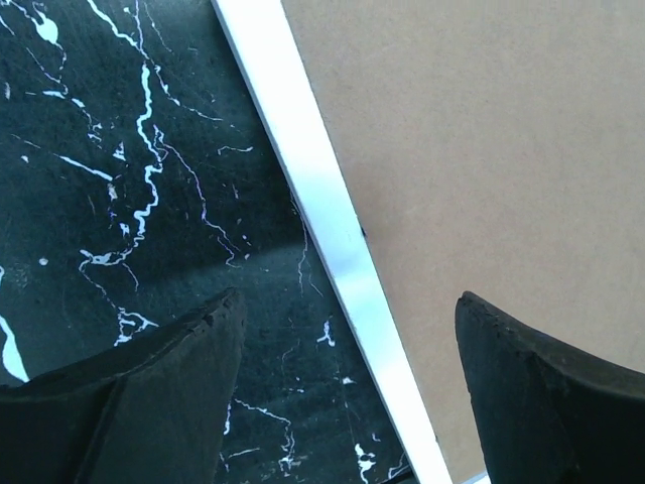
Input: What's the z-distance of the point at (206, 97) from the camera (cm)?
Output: Roughly 16.2 cm from the viewpoint.
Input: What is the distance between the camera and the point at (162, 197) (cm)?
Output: Looks like 17.3 cm.
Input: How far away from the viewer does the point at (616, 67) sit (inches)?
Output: 6.9 in or so.
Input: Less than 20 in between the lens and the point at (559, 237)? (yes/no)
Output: Yes
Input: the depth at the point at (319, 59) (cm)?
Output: 14.6 cm, roughly.
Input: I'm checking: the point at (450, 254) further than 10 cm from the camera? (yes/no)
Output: Yes
